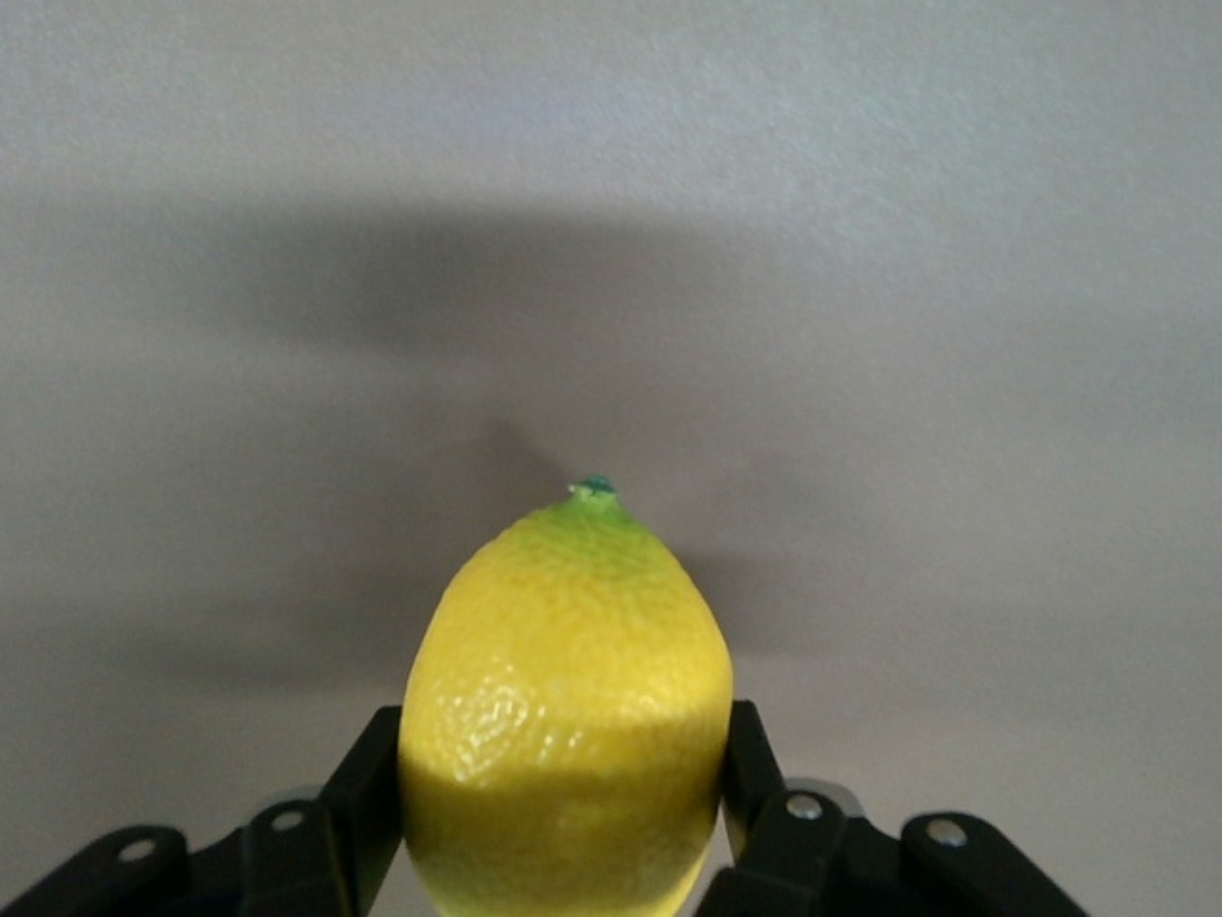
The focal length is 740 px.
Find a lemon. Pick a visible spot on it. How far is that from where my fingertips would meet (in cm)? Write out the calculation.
Where the fingertips would meet: at (567, 730), depth ~ 16.4 cm
Lemon: at (566, 702), depth ~ 12.1 cm
Forward = object depth - fingertip depth = 12.1 - 16.4 = -4.3 cm
Right of the fingertips ~ 0.3 cm
Down from the fingertips ~ -2.0 cm
Straight-line distance = sqrt(forward**2 + right**2 + down**2) = sqrt((-4.3)**2 + 0.3**2 + (-2.0)**2) = 4.8 cm
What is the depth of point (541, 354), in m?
0.183
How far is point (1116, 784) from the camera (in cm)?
22.2
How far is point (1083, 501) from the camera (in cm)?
19.2
